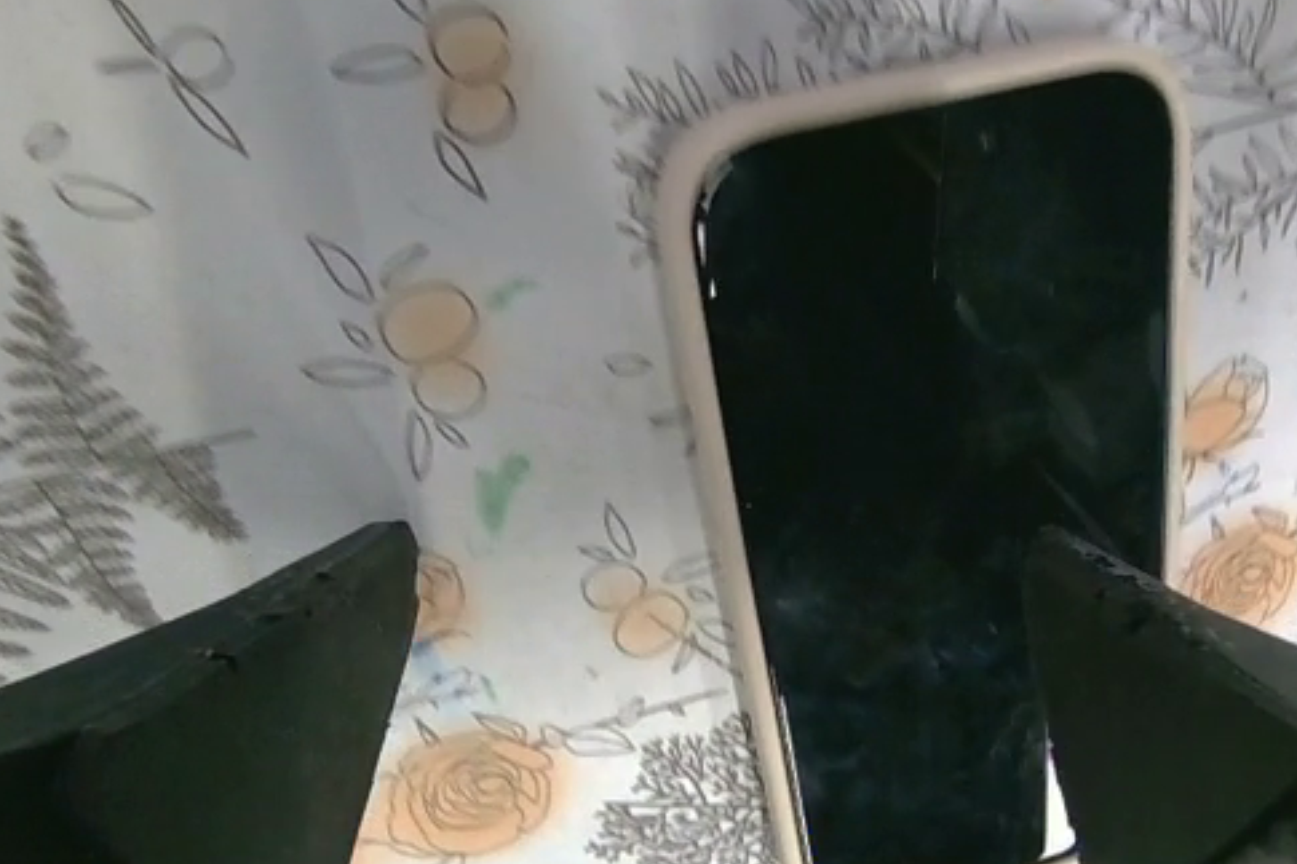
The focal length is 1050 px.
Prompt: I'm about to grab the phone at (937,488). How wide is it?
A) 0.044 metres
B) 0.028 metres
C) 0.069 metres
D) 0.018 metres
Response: C

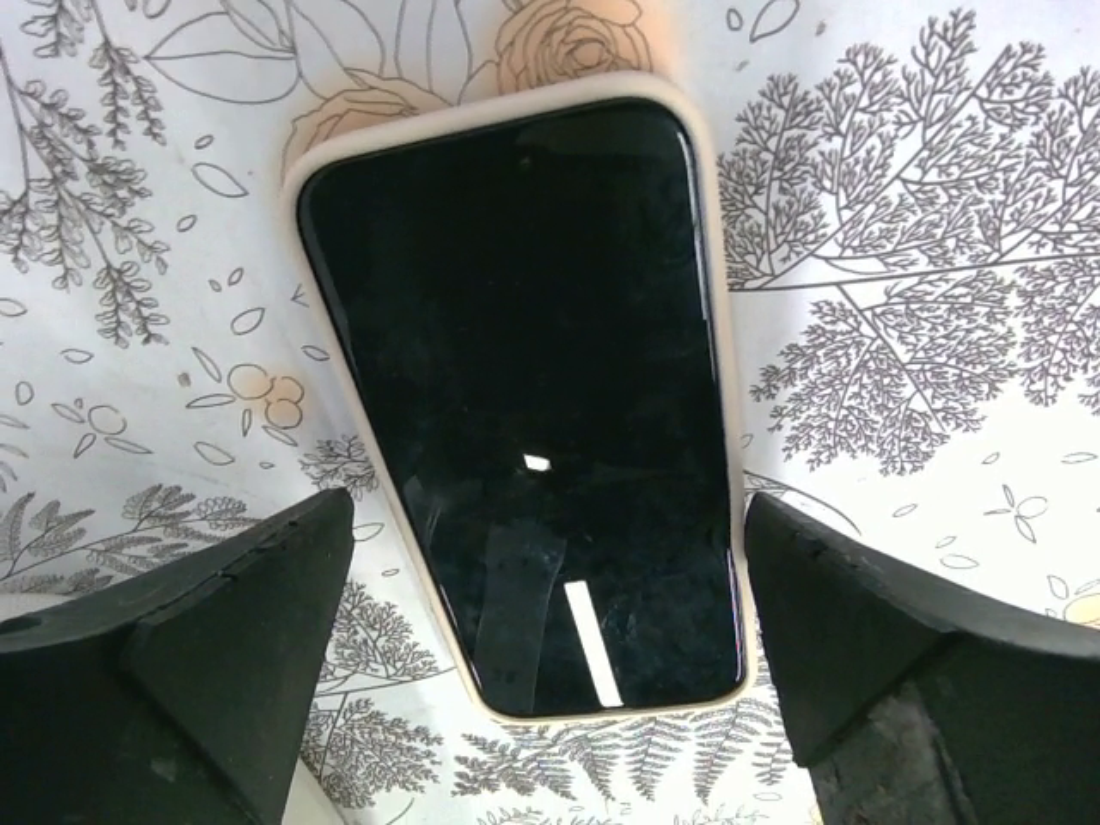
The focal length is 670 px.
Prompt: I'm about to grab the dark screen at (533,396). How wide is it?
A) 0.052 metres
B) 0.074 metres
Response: B

